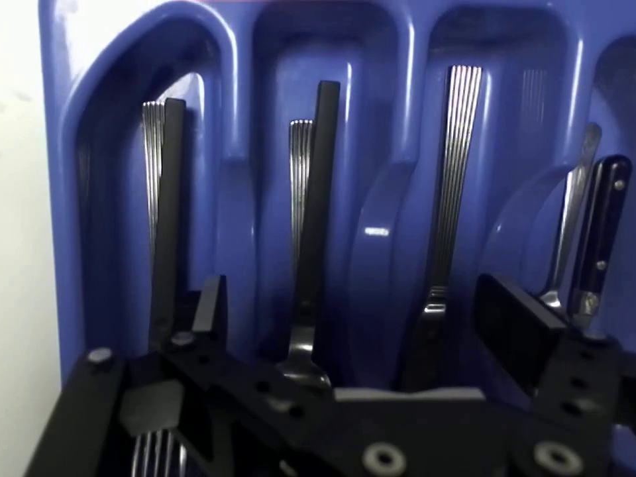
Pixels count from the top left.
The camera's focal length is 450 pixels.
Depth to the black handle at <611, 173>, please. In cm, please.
roughly 21.8 centimeters
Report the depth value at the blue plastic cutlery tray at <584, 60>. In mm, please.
roughly 178 millimeters
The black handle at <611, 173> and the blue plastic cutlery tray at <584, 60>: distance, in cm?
roughly 6.9 centimeters
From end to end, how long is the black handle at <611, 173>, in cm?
roughly 7.9 centimeters
